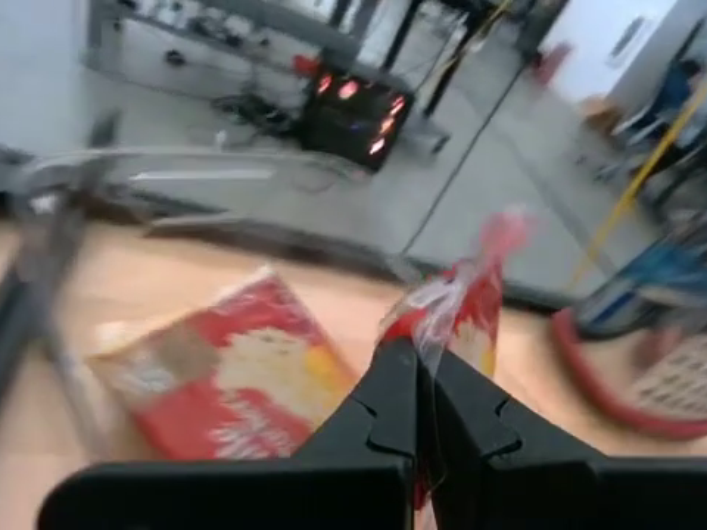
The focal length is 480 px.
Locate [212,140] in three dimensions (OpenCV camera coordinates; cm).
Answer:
(-61.7, -54.8, 211.7)

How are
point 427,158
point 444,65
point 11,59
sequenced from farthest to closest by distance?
point 444,65 > point 427,158 > point 11,59

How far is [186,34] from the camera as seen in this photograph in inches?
92.58

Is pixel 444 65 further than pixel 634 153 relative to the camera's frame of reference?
No

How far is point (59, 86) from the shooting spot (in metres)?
1.947

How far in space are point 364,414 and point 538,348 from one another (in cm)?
37.9

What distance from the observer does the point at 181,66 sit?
2.515 m

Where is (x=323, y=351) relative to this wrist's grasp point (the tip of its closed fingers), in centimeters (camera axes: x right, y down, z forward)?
(-2.8, 2.5, 14.3)

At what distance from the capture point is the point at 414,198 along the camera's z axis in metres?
2.500

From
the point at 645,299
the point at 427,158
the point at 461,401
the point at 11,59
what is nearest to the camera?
the point at 461,401

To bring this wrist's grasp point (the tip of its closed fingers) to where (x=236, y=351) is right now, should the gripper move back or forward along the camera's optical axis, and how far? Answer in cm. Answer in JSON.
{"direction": "forward", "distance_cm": 12.9}

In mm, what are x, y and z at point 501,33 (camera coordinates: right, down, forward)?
(1571, -2457, 5012)

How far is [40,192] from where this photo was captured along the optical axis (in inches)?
10.89

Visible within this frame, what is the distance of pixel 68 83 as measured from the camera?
1990 mm

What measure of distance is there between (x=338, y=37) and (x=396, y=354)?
2502 millimetres

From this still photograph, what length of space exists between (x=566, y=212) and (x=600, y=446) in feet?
10.758

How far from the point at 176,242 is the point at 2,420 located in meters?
0.150

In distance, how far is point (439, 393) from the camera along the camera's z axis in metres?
0.079

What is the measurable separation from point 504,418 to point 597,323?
36.4 cm

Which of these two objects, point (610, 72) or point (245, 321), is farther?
point (610, 72)

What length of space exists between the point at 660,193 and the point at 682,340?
15.723ft

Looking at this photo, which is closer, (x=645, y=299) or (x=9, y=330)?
(x=9, y=330)

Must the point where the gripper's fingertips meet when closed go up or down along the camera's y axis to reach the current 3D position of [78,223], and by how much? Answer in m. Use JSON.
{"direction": "up", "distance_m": 0.046}

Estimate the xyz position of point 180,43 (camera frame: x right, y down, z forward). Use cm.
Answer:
(-98.5, -126.5, 274.4)

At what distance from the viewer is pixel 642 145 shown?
4.459m

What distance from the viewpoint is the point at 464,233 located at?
2415 millimetres

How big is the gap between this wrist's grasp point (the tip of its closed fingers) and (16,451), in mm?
182
